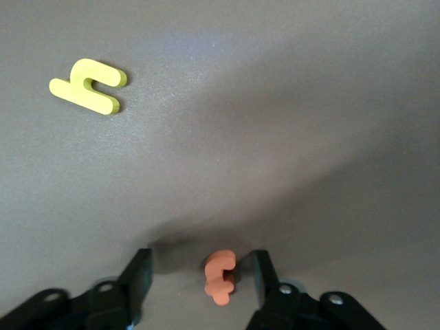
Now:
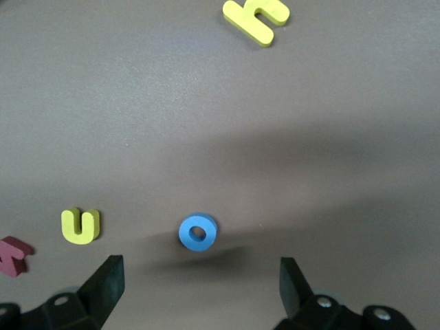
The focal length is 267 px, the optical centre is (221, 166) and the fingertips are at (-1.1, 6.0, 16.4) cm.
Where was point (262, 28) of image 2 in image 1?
[97, 99]
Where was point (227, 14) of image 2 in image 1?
[56, 93]
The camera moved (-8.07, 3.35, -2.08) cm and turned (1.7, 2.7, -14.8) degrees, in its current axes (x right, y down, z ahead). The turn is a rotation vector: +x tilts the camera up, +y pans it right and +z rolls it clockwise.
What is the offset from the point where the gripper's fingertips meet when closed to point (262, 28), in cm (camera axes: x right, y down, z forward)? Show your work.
Match in image 1: (97, 99)
Lens distortion: small
With the camera's turn undone = (97, 99) rotated by (-1.7, -2.7, 14.8) degrees = (103, 75)
Disparity in x = 103 - 262 = -159 px
Pixels from centre = 103 - 221 = -118 px
Depth = (focal length * move right - pixels from centre * move ahead) / disparity = (267 * (-8.07) - (-118) * (-2.08)) / (-159) = (-2154.69 - 245.44) / (-159) = -2400.13 / (-159) = 15.1 cm
Right of the camera = (x - centre x) * depth / focal length = (262 - 221) * 15.1 / 267 = 2.3 cm
Down from the camera = (y - centre y) * depth / focal length = (28 - 166) * 15.1 / 267 = -7.8 cm
Offset = (right, down, depth) - fingertips = (2.3, -7.8, 15.1) - (-1.1, 6.0, 16.4) = (3.4, -13.8, -1.3) cm
Between the fingers? no
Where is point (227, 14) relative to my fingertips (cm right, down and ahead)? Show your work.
Match in image 1: (56, 93)
Lens distortion: small
With the camera's turn undone = (56, 93) rotated by (-1.7, -2.7, 14.8) degrees = (64, 57)
Disparity in x = 64 - 227 = -163 px
Pixels from centre = 64 - 221 = -157 px
Depth = (focal length * move right - pixels from centre * move ahead) / disparity = (267 * (-8.07) - (-157) * (-2.08)) / (-163) = (-2154.69 - 326.56) / (-163) = -2481.25 / (-163) = 15.2 cm
Right of the camera = (x - centre x) * depth / focal length = (227 - 221) * 15.2 / 267 = 0.3 cm
Down from the camera = (y - centre y) * depth / focal length = (14 - 166) * 15.2 / 267 = -8.7 cm
Offset = (right, down, depth) - fingertips = (0.3, -8.7, 15.2) - (-1.1, 6.0, 16.4) = (1.4, -14.7, -1.2) cm
Between the fingers? no
